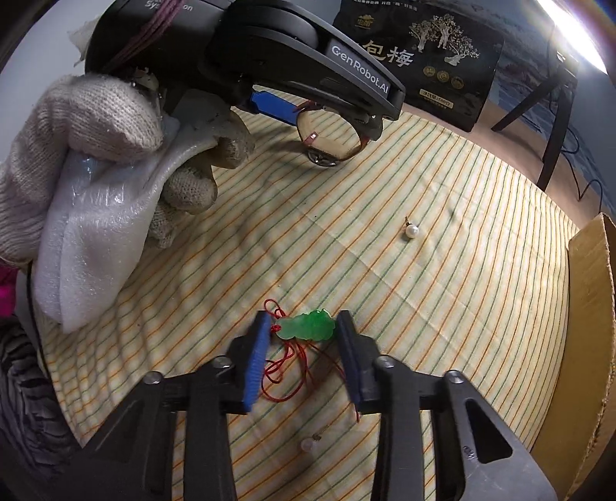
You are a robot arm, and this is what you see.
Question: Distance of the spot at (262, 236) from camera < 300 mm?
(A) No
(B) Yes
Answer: B

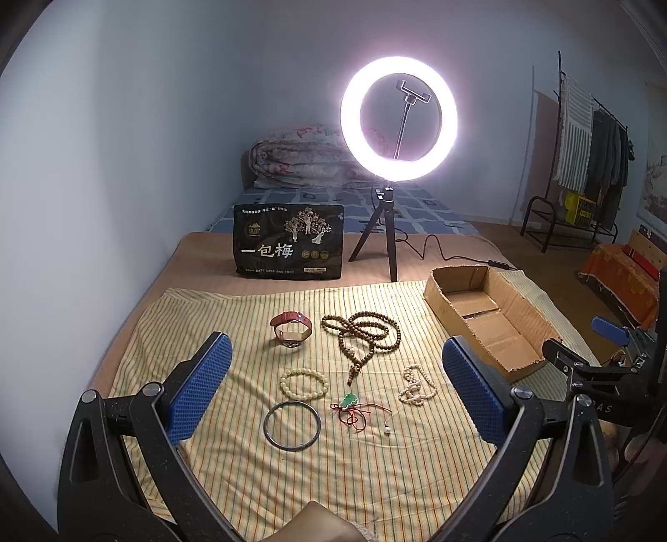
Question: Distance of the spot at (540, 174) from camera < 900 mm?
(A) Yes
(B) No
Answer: B

